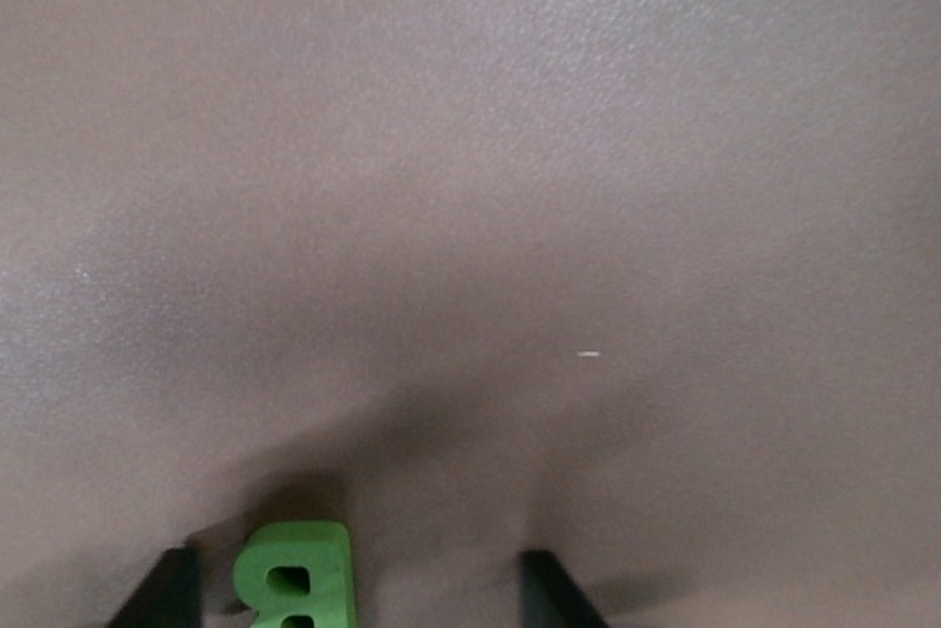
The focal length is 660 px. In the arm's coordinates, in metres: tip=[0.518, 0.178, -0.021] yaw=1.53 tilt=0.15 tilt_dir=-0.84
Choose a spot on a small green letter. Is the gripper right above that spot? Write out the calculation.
Small green letter: at (292, 570)
Going straight down, the gripper lands at: (361, 567)
Offset right in the picture ~ -0.012 m
Offset up in the picture ~ 0.010 m
Picture right, in the arm's axes = (cos(yaw), sin(yaw)) = (cos(1.53), sin(1.53)) = (0.041, 0.999)
Picture up, in the arm's axes = (-sin(yaw), cos(yaw)) = (-0.999, 0.041)
Move = offset right * picture right + offset up * picture up = -0.012 * (0.041, 0.999) + 0.010 * (-0.999, 0.041) = (-0.010, -0.012) m
Goal = tip + move = (0.518, 0.178) + (-0.010, -0.012) = (0.508, 0.166) m
Length of the move = sqrt((-0.010)**2 + (-0.012)**2) = 0.016 m
Lined up (within 0.02 m)? 0.016 < 0.02, so yes
